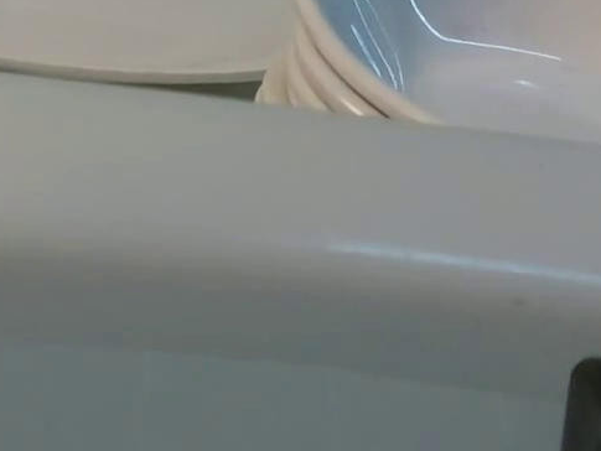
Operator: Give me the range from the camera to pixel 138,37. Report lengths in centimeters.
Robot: Maybe 42.8 cm.
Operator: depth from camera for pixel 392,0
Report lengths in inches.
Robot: 11.7 in from the camera.
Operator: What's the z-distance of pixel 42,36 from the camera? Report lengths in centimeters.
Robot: 41.4 cm or so.
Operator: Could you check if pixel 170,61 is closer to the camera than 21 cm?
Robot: No.
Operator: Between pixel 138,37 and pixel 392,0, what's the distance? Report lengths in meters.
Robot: I get 0.158 m.
